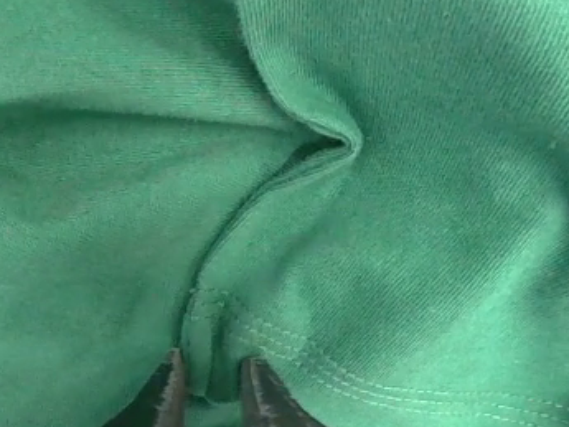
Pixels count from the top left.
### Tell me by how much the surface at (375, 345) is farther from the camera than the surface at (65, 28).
3.2 cm.

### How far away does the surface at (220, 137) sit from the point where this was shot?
12.8 cm.

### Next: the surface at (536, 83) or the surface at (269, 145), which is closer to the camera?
The surface at (536, 83).

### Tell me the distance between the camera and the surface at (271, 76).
11.4 cm.

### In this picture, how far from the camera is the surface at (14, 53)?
10.4 cm.

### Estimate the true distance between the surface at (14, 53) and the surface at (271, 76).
4.2 cm.

